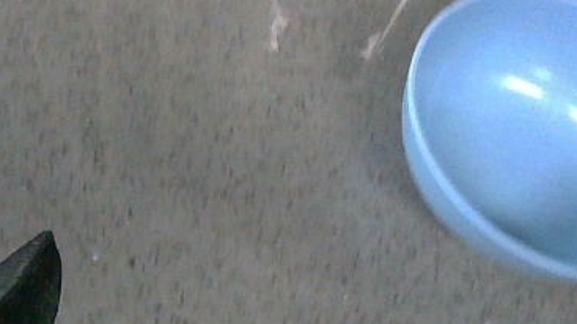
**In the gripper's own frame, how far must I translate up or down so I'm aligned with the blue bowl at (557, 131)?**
Down by 8.7 centimetres

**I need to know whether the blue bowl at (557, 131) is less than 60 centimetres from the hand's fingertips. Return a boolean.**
True

